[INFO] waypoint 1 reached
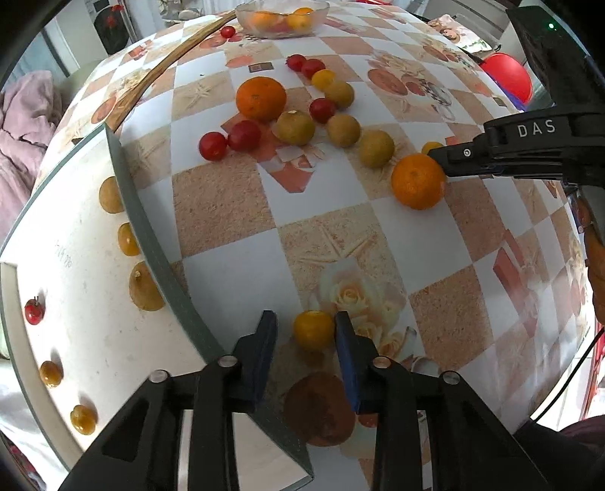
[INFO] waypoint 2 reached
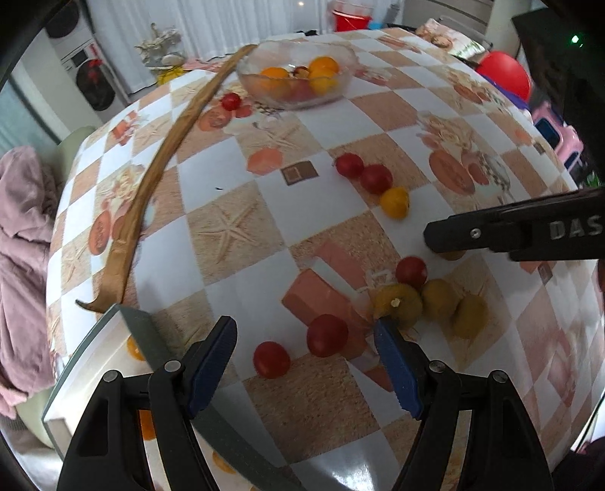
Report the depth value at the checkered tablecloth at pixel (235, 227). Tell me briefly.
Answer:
Close to 16.1 cm.
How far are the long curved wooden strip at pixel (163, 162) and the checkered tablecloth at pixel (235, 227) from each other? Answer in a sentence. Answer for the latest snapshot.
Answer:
It comes to 12.0 cm.
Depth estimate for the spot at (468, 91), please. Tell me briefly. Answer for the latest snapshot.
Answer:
About 21.7 cm from the camera.
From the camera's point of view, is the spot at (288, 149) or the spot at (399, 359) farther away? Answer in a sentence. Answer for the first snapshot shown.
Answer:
The spot at (288, 149) is further.
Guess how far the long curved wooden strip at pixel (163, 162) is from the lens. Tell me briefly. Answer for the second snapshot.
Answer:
Approximately 18.7 cm.
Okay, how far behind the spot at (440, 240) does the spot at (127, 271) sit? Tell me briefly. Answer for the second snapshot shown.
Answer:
About 3.4 cm.
